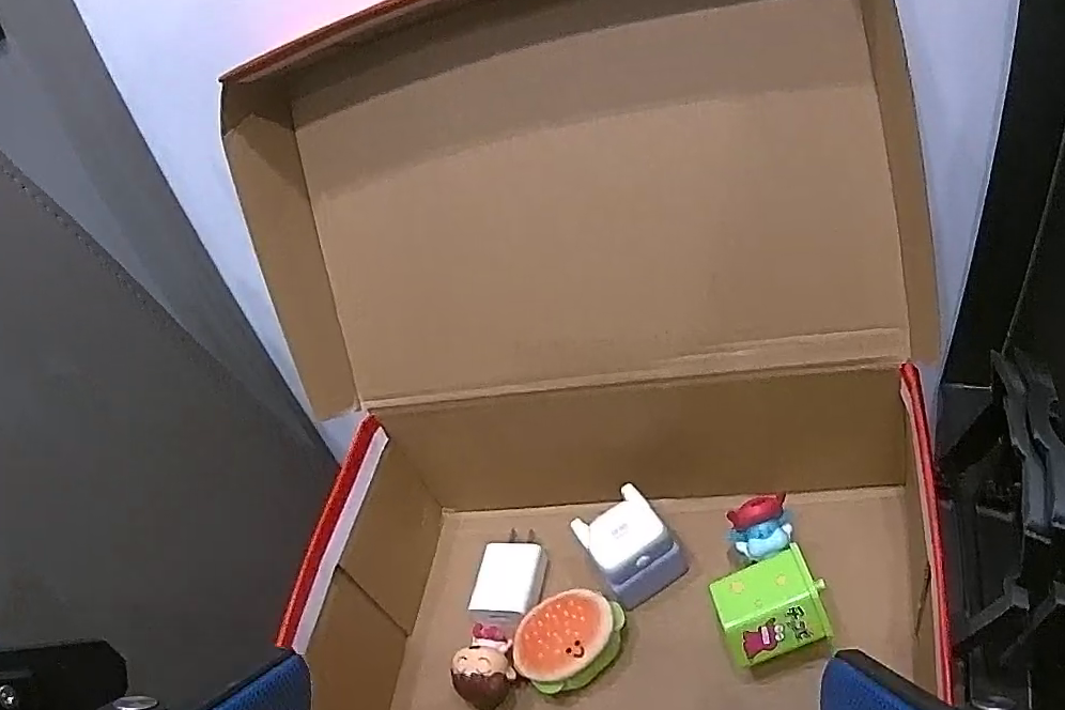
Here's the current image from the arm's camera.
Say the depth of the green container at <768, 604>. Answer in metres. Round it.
~0.38 m.
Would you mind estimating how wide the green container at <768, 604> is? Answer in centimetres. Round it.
~5 cm.
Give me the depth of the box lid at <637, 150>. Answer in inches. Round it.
~14 in.
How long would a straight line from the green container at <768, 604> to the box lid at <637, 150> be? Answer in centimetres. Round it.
~23 cm.
